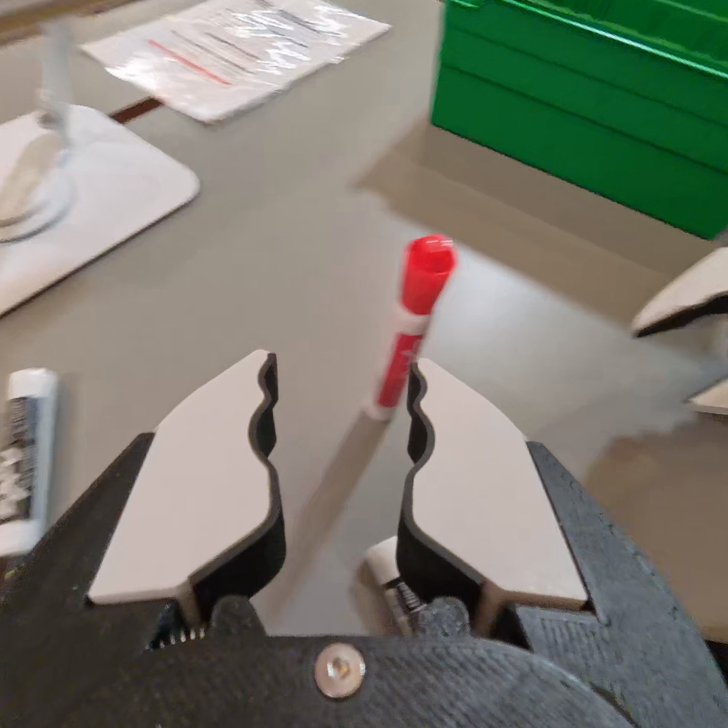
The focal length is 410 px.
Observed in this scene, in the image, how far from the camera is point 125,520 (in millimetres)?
70

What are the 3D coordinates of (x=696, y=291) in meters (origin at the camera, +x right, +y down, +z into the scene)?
(0.149, -0.031, 0.197)

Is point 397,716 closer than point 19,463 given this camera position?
Yes

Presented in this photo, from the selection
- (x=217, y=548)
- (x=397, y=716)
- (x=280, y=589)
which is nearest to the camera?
(x=397, y=716)

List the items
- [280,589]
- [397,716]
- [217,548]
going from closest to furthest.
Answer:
[397,716] < [217,548] < [280,589]

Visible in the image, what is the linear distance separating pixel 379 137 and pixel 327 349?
23.9 centimetres

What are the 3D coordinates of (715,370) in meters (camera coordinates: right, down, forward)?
(0.233, 0.006, 0.287)

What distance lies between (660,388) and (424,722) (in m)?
0.294

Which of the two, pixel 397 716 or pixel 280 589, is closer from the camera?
pixel 397 716

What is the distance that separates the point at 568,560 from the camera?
0.067 meters

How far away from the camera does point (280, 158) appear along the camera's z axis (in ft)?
1.171

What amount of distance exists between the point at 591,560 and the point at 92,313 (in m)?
0.284

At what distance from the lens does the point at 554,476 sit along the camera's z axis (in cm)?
8.3

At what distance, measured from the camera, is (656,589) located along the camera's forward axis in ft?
0.206

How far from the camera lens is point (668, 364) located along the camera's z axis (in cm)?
28.6

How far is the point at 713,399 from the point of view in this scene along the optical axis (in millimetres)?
177

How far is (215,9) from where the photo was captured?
487mm

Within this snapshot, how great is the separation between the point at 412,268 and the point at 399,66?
433mm

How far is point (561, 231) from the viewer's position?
0.349 metres

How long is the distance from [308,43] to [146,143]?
0.237 m

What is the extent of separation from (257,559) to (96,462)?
0.596 ft

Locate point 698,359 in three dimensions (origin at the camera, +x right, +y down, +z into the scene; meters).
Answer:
(0.224, -0.001, 0.291)
